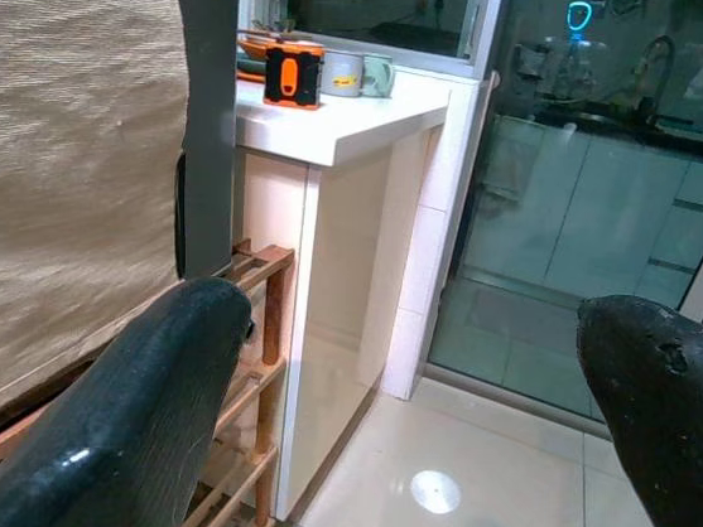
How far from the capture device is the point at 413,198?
1057 millimetres

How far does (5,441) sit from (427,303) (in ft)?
3.032

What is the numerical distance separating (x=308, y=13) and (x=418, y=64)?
0.997ft

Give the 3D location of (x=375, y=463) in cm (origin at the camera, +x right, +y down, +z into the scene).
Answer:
(5.3, 44.4, 113.0)

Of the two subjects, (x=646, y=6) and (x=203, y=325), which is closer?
(x=203, y=325)

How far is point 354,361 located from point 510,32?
757 millimetres

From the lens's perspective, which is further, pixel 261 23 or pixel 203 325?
pixel 261 23

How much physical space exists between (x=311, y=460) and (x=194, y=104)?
28.05 inches

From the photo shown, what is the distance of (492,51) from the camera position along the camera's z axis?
40.71 inches

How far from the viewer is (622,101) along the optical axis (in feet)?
3.405

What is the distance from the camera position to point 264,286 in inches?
27.20

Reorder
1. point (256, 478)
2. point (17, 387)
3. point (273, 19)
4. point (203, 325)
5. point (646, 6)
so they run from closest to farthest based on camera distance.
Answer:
point (203, 325) < point (17, 387) < point (256, 478) < point (646, 6) < point (273, 19)

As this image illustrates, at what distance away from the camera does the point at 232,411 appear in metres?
0.680

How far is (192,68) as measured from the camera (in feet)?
1.420

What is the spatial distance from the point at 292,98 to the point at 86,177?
436 millimetres

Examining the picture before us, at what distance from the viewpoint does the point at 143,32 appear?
0.366 meters

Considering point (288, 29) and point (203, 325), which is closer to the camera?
point (203, 325)

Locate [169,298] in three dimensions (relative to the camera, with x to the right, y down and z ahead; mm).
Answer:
(-29, 6, 83)

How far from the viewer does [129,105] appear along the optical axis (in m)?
0.372

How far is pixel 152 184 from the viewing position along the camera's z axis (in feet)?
1.383

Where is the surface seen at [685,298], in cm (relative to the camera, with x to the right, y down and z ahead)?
(72.3, 7.5, 107.1)

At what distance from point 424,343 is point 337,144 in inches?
30.85

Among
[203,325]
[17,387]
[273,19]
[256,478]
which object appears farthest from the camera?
[273,19]
